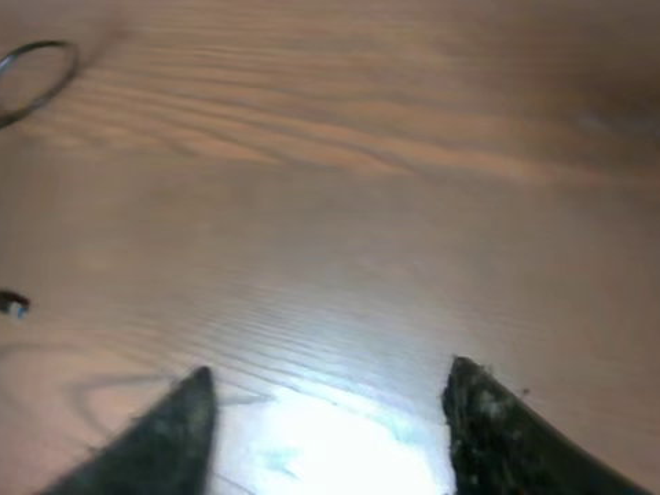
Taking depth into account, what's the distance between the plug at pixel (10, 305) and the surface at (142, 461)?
Approximately 0.441 m.
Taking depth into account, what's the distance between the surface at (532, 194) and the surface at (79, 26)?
Approximately 0.416 m.
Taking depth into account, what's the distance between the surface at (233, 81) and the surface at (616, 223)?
Approximately 0.295 m.
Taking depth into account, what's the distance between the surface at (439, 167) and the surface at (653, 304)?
Approximately 0.158 m.
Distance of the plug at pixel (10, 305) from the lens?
It's 0.409 m away.
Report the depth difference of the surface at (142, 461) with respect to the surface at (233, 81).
Something like -0.295 m.
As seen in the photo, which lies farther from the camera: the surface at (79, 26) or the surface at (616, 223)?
The surface at (79, 26) is deeper.
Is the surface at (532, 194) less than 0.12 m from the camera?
No.
